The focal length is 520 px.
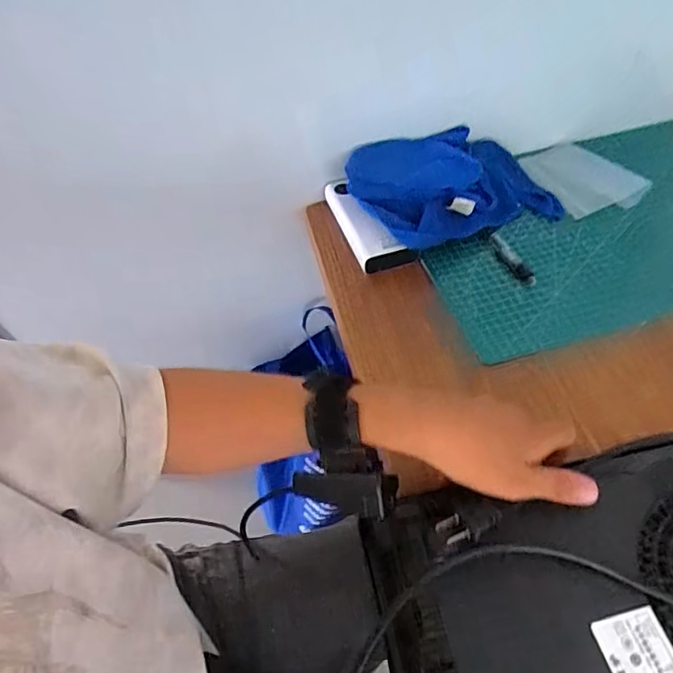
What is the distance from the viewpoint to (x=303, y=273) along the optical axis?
0.796m

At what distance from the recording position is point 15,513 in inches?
10.48

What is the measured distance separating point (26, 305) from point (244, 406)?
60.9cm

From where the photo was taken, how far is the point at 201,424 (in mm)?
388

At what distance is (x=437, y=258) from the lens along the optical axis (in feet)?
1.885

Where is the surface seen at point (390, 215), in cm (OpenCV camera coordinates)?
(6.1, -13.7, 58.7)

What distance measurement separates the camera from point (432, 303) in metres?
0.562

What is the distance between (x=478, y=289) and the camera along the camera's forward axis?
21.93 inches

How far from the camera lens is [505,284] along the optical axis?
554 millimetres

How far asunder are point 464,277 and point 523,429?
248mm

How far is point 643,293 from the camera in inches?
21.42

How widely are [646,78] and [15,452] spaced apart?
806mm

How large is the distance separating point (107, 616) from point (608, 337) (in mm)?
479

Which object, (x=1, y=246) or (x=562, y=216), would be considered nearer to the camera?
(x=562, y=216)

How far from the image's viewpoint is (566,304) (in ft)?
1.776

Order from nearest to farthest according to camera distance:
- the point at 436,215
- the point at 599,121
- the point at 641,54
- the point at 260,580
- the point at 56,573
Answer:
1. the point at 56,573
2. the point at 260,580
3. the point at 436,215
4. the point at 641,54
5. the point at 599,121

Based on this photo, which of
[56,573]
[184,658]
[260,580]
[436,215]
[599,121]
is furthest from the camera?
[599,121]

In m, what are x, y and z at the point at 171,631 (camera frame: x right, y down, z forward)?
(-0.109, 0.196, 0.345)

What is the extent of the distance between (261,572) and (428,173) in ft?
1.520

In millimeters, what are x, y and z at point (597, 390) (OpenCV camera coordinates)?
(234, 48, 467)

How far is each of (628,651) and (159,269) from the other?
0.693 meters

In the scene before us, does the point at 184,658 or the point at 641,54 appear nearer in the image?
the point at 184,658

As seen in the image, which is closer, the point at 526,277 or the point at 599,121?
the point at 526,277
